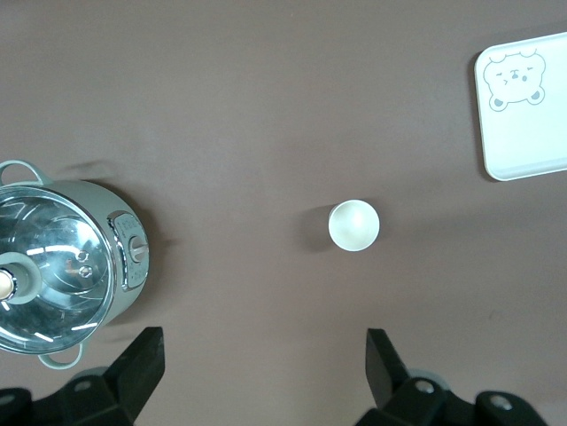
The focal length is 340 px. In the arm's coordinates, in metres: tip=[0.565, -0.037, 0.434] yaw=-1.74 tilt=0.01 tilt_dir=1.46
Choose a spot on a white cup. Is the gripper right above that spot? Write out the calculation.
White cup: at (353, 219)
Going straight down, the gripper lands at: (282, 230)
Gap right in the image ~ 0.111 m
Gap up in the image ~ 0.024 m
Image right, in the arm's axes = (cos(yaw), sin(yaw)) = (cos(-1.74), sin(-1.74)) = (-0.168, -0.986)
Image up, in the arm's axes = (-sin(yaw), cos(yaw)) = (0.986, -0.168)
Move = gap right * image right + gap up * image up = 0.111 * (-0.168, -0.986) + 0.024 * (0.986, -0.168) = (0.005, -0.113) m
New position = tip + move = (0.565, -0.037) + (0.005, -0.113) = (0.570, -0.150) m
Distance to move = sqrt(0.005**2 + (-0.113)**2) = 0.113 m
Lined up (within 0.02 m)? 0.113 >= 0.02, so no
